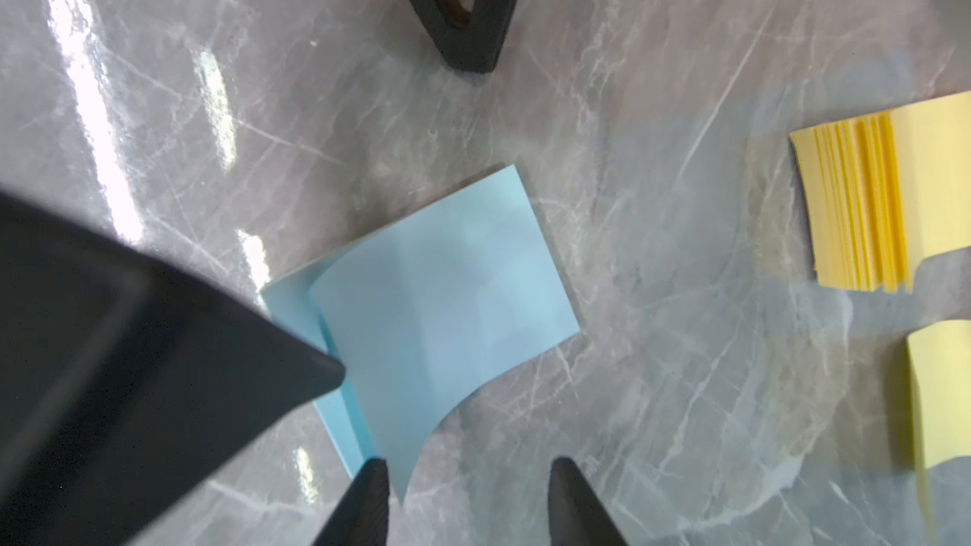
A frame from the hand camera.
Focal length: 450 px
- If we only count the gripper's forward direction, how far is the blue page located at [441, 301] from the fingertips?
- 1.7 inches from the fingertips.
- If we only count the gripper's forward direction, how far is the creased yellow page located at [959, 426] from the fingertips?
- 2.4 inches from the fingertips.
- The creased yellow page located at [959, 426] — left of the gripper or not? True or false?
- false
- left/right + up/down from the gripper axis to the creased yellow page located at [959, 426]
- You'd move 7.4 inches to the right and 2.1 inches down.
